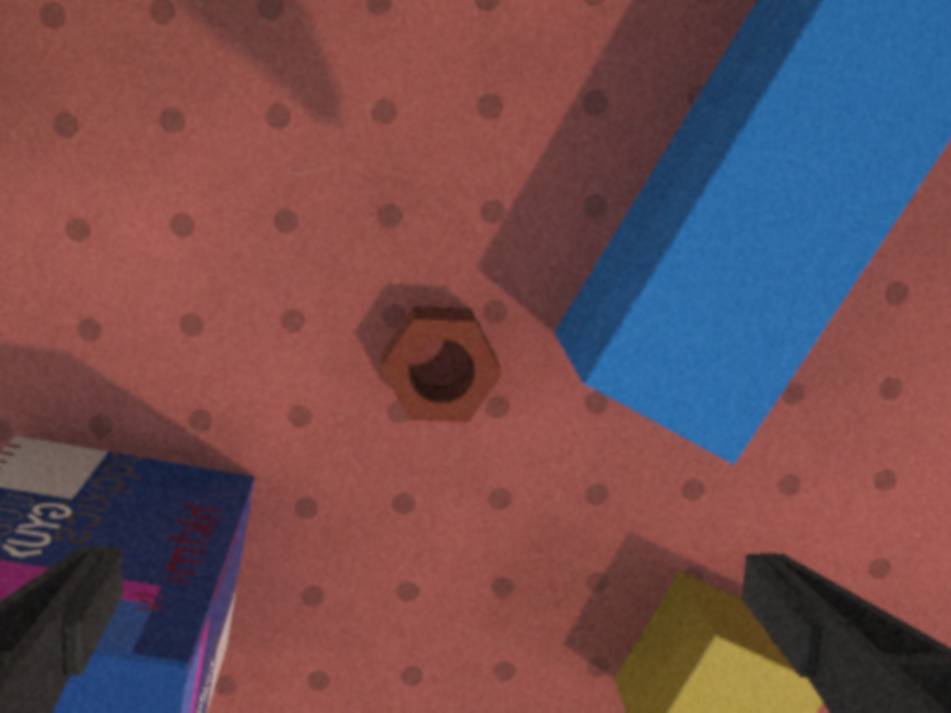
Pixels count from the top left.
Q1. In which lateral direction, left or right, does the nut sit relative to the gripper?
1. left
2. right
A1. 2.

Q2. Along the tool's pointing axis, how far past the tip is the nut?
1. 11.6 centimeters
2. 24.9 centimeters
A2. 1.

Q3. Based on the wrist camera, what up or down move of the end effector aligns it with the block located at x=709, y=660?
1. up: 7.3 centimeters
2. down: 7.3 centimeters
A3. 2.

